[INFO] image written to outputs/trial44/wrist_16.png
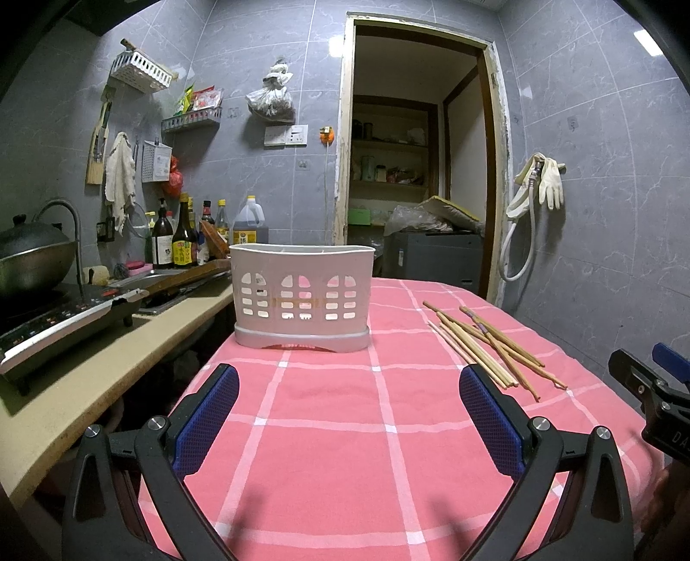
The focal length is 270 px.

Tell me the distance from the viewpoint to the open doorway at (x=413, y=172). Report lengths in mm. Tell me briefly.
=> Estimated at 2132 mm.
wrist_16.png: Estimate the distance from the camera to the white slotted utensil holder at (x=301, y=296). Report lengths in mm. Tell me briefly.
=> I'd estimate 311 mm.
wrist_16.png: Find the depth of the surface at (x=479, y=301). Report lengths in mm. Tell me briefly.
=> The depth is 542 mm.
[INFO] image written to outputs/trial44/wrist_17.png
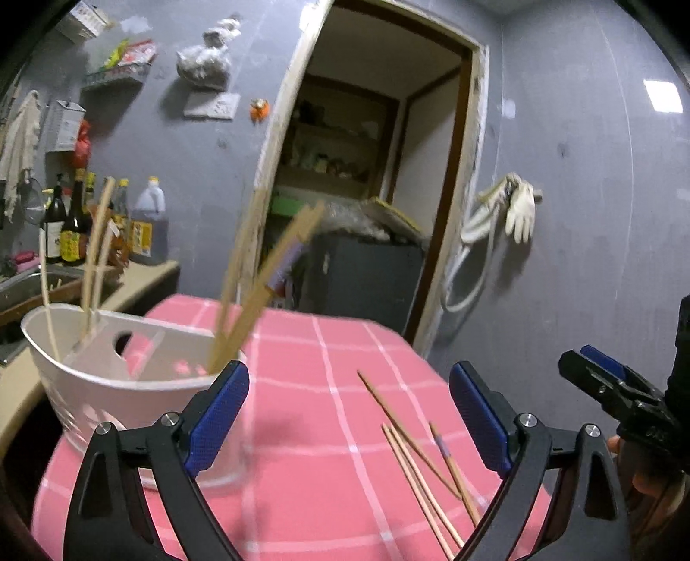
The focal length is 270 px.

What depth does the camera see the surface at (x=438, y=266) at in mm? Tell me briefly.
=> It's 996 mm away.
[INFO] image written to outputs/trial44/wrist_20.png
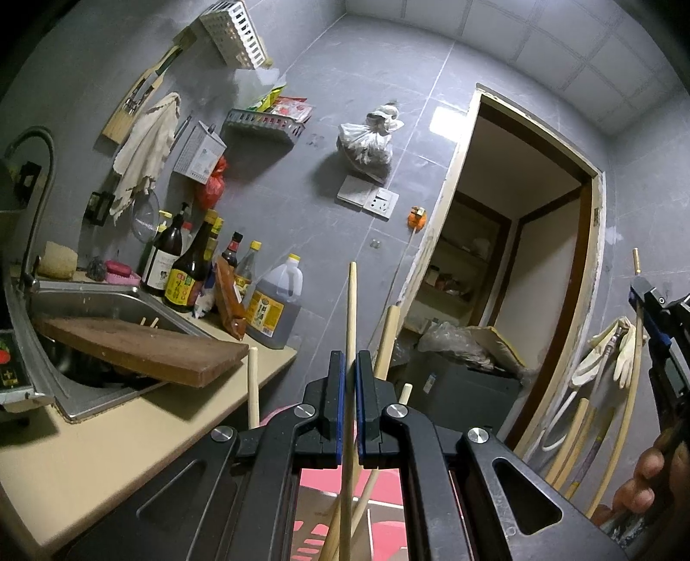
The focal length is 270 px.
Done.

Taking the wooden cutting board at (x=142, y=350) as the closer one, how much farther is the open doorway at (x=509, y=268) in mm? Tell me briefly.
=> 1531 mm farther.
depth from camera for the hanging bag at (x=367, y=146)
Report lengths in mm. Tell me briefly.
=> About 673 mm from the camera.
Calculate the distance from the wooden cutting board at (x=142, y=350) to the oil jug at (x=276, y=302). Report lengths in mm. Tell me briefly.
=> ~418 mm
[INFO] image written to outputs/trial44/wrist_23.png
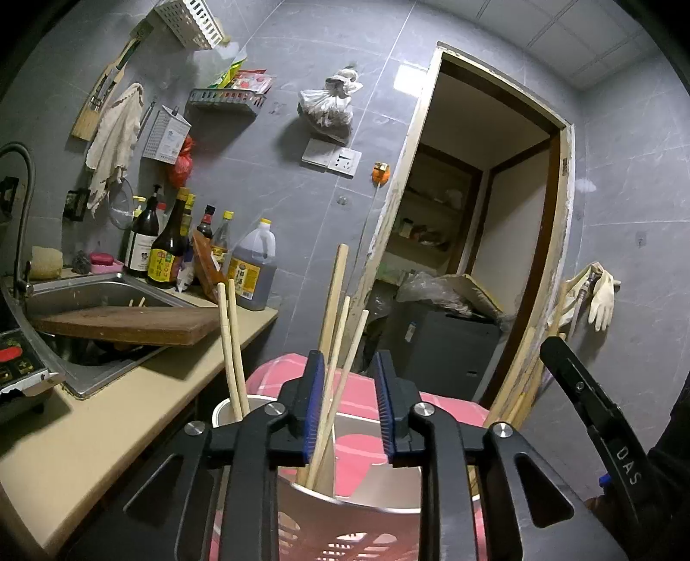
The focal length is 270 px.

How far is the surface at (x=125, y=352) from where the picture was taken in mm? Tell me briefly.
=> It's about 263 mm away.
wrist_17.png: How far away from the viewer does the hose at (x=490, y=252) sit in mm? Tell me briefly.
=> I'd say 814 mm.
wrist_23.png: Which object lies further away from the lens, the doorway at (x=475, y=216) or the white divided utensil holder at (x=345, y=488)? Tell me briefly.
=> The doorway is further.
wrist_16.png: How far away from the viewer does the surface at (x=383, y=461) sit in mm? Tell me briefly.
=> I'd say 158 mm.
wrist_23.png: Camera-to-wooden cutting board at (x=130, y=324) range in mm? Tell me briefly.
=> I'd estimate 265 mm.
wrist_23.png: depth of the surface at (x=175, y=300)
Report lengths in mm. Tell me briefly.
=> 527 mm, roughly.
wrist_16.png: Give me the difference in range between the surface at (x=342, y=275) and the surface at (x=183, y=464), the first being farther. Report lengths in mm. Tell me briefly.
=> Around 254 mm deeper.
